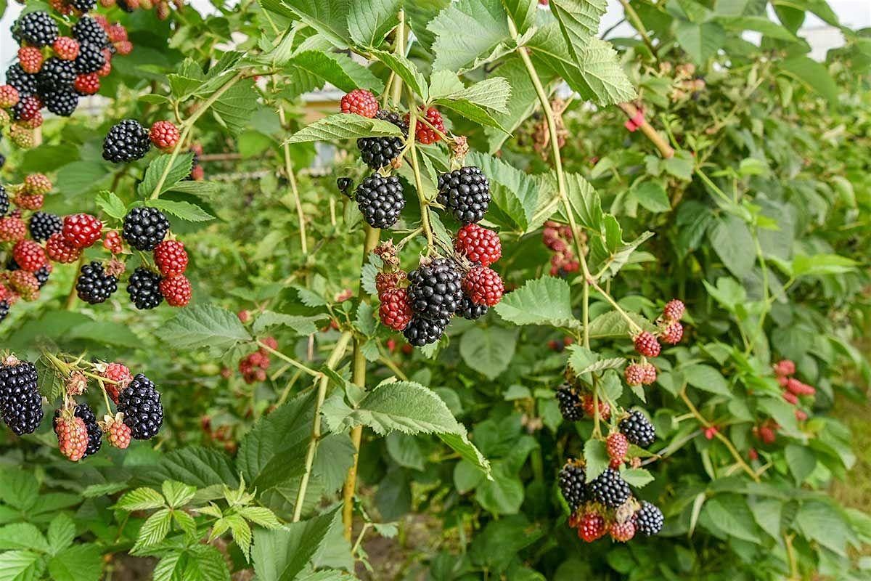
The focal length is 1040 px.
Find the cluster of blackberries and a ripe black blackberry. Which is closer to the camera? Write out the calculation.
Cluster of blackberries: pixel (606, 505), depth ≈ 53.3 cm
Ripe black blackberry: pixel (141, 407), depth ≈ 44.7 cm
Compare the depths: 44.7 < 53.3
Closer: ripe black blackberry
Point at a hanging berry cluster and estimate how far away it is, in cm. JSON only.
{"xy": [432, 274], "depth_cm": 40.4}
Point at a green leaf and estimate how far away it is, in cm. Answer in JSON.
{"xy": [344, 129], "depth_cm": 40.0}
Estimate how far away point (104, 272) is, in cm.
47.6
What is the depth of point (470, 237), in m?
0.43
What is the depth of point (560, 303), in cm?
52.7
